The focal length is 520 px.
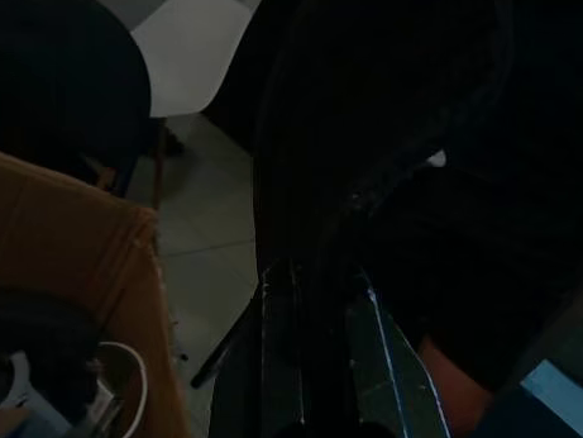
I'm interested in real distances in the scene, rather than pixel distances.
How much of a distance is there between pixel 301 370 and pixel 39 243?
0.53 meters

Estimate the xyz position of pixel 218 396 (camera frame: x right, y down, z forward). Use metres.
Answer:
(-0.010, 0.025, 0.074)

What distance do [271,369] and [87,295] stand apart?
1.792 feet

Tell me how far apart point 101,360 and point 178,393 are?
5.62 inches

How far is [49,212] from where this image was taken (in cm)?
51.8

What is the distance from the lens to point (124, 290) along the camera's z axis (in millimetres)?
523

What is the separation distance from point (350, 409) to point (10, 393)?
1.211ft

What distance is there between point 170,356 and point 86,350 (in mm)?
66

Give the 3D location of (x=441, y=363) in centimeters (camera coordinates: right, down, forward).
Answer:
(21.5, 20.8, 77.1)

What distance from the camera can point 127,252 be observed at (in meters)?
0.54

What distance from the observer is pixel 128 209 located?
0.54 metres

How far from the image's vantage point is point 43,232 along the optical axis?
20.68 inches

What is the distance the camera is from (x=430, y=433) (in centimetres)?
6.8

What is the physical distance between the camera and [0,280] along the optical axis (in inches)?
20.91

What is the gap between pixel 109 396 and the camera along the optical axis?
0.45 m

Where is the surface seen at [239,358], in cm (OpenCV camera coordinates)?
(-0.8, 2.1, 7.7)

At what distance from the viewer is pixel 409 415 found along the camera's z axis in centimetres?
6.9

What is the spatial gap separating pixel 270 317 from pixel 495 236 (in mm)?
738
